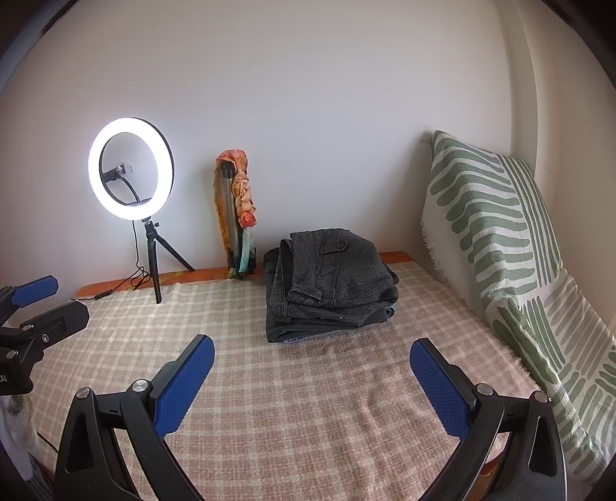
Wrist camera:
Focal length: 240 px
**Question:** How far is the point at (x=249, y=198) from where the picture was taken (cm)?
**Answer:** ~50.2cm

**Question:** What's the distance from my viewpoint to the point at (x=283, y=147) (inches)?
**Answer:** ~21.4in

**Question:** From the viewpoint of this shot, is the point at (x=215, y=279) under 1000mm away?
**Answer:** yes

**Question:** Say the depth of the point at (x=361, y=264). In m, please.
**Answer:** ~0.442m

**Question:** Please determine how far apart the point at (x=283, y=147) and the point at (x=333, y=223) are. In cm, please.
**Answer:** ~26.2cm

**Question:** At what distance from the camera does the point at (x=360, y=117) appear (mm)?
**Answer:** ~537mm

